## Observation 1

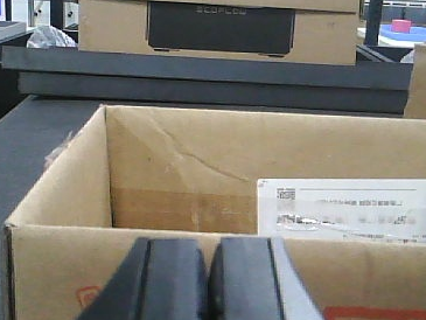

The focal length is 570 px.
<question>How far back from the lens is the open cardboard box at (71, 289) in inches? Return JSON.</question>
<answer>{"answer_in": 9.0}</answer>
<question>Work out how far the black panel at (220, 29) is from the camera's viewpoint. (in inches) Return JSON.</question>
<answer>{"answer_in": 37.7}</answer>
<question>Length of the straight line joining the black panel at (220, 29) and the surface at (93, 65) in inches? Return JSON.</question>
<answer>{"answer_in": 8.8}</answer>
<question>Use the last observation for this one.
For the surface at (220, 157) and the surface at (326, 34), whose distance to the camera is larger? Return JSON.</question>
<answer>{"answer": "surface at (326, 34)"}</answer>
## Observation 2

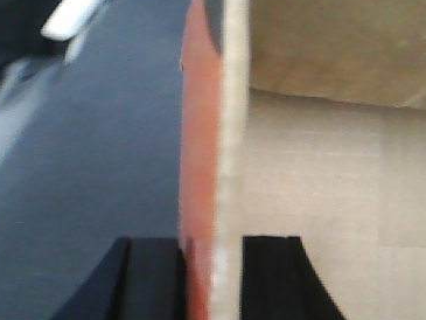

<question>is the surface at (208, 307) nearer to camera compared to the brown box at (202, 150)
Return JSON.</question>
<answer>{"answer": true}</answer>
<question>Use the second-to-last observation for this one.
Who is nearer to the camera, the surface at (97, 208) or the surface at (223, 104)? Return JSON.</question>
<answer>{"answer": "surface at (97, 208)"}</answer>
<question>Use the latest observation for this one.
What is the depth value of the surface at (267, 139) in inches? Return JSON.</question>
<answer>{"answer_in": 8.4}</answer>
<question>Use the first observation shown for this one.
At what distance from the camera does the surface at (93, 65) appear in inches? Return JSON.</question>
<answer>{"answer_in": 36.3}</answer>
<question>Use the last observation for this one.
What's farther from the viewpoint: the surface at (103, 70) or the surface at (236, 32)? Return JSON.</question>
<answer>{"answer": "surface at (103, 70)"}</answer>
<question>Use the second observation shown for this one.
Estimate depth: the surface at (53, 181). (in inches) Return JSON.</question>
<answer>{"answer_in": 20.7}</answer>
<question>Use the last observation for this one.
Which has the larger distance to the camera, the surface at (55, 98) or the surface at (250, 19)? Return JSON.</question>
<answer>{"answer": "surface at (55, 98)"}</answer>
